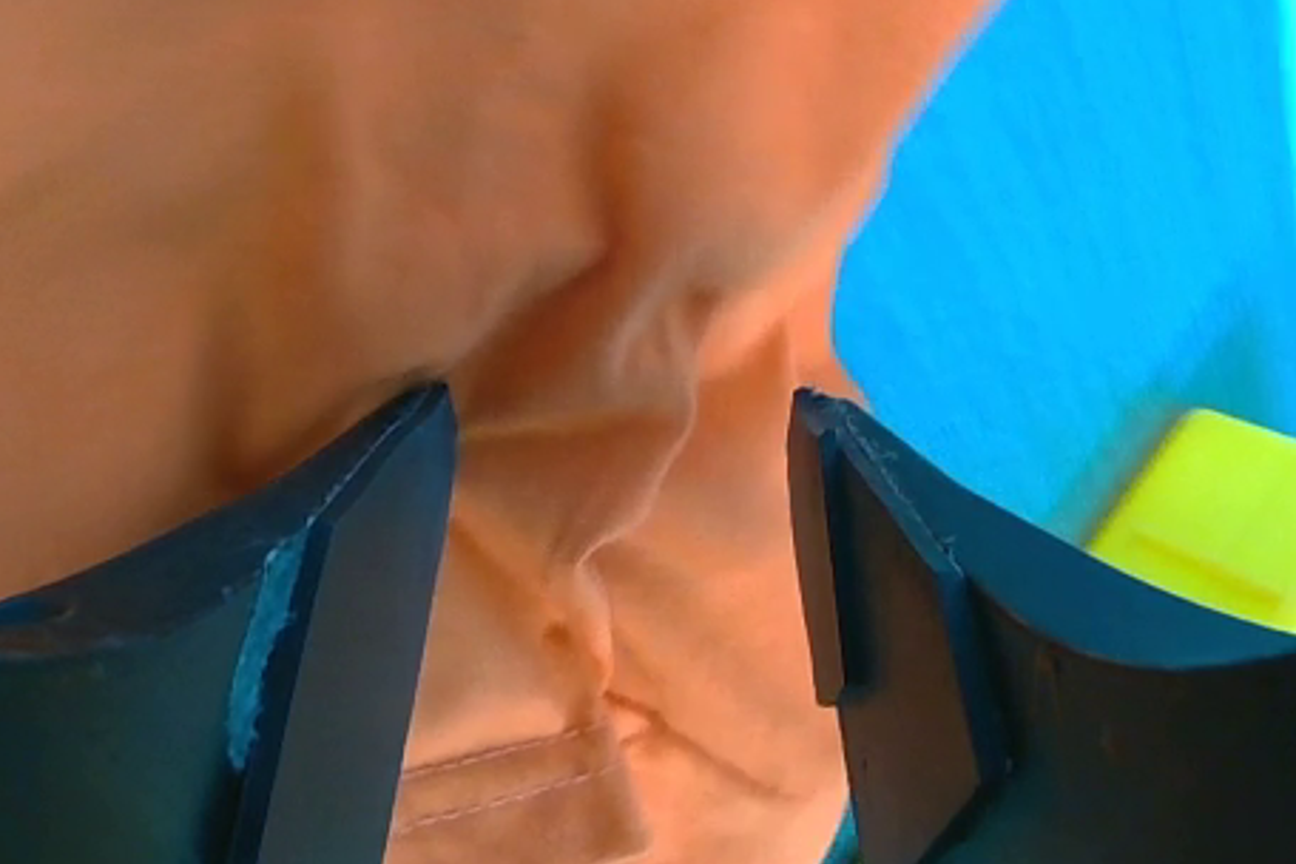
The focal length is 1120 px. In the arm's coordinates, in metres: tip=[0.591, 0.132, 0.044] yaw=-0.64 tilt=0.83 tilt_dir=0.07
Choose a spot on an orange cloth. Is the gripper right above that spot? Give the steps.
Orange cloth: at (268, 18)
Going straight down, the gripper lands at: (568, 395)
Gap right in the image ~ -0.035 m
Gap up in the image ~ 0.054 m
Image right, in the arm's axes = (cos(yaw), sin(yaw)) = (cos(-0.64), sin(-0.64)) = (0.802, -0.597)
Image up, in the arm's axes = (-sin(yaw), cos(yaw)) = (0.597, 0.802)
Move = gap right * image right + gap up * image up = -0.035 * (0.802, -0.597) + 0.054 * (0.597, 0.802) = (0.004, 0.064) m
New position = tip + move = (0.591, 0.132) + (0.004, 0.064) = (0.595, 0.196) m
Length of the move = sqrt(0.004**2 + 0.064**2) = 0.064 m
Lined up (within 0.02 m)? 0.064 >= 0.02, so no
